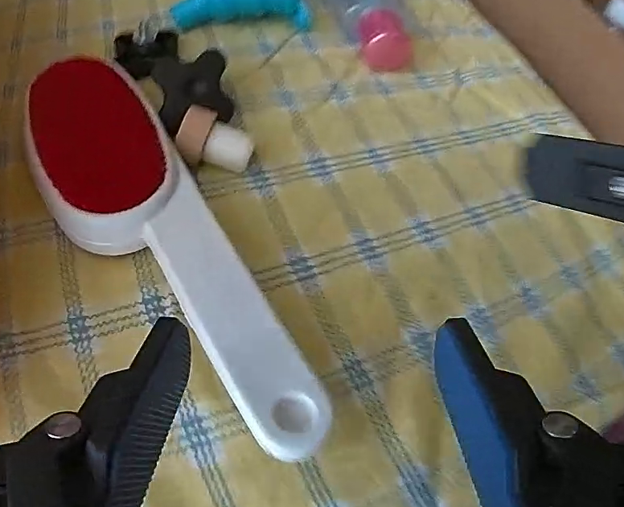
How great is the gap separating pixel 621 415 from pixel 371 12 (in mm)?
253

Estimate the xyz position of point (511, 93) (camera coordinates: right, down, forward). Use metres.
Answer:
(0.128, -0.099, 0.286)

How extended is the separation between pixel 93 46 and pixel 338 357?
217 mm

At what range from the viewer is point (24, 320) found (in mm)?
161

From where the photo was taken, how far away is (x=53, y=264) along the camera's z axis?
6.93 inches

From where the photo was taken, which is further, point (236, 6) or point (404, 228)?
point (236, 6)

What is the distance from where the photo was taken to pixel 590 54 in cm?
27.6

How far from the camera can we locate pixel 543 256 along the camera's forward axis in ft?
0.720

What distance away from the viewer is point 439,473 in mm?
156

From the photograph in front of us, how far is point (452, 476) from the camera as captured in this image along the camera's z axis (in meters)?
0.156

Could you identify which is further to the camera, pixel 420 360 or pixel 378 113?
pixel 378 113

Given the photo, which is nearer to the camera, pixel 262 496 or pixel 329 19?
pixel 262 496

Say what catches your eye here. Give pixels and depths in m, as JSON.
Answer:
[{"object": "brush", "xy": [154, 240], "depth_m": 0.167}]

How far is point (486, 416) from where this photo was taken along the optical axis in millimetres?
82

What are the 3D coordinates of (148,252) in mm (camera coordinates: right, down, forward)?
(-64, 0, 187)

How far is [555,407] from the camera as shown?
0.574 feet

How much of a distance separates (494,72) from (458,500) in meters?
0.260

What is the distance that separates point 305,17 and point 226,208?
0.465 feet
